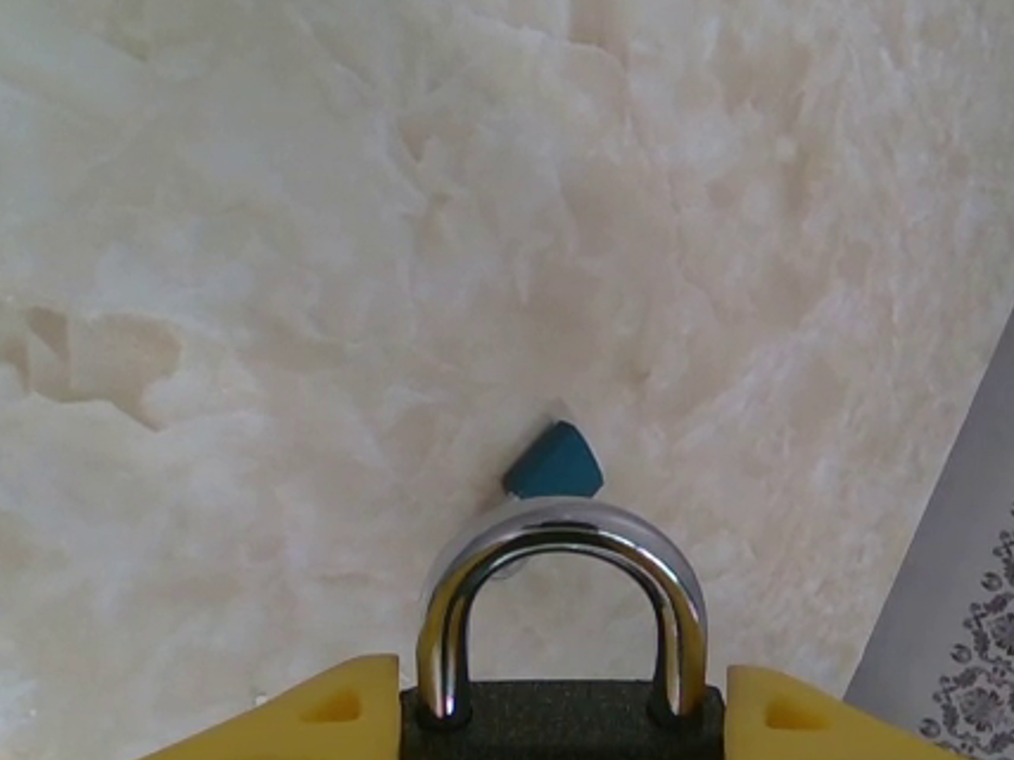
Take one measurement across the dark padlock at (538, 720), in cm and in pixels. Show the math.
Actual size ≈ 2.8 cm
Endpoints: (404, 720), (723, 720)
Apparent size = 723 - 404 = 319 px
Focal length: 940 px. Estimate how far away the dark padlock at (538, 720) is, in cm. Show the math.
Distance = focal length * actual size / apparent size = 940 * 2.8 / 319 = 8.3 cm
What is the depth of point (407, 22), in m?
0.273
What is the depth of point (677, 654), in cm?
8.6
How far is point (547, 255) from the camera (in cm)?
33.9
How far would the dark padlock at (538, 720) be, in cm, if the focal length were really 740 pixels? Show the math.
Distance = focal length * actual size / apparent size = 740 * 2.8 / 319 = 6.5 cm
